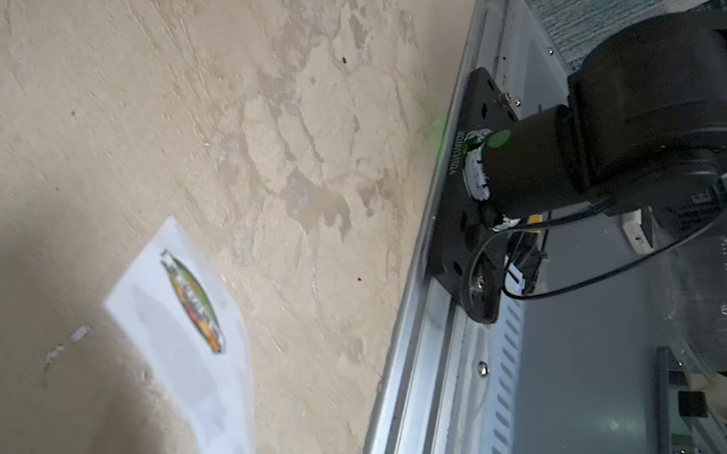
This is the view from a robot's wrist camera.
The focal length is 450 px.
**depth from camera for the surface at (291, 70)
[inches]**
9.3

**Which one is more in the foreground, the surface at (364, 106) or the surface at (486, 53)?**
surface at (364, 106)

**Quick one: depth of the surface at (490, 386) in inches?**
12.7

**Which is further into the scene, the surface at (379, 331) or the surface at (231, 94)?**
surface at (379, 331)

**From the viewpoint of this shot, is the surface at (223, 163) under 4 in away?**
No

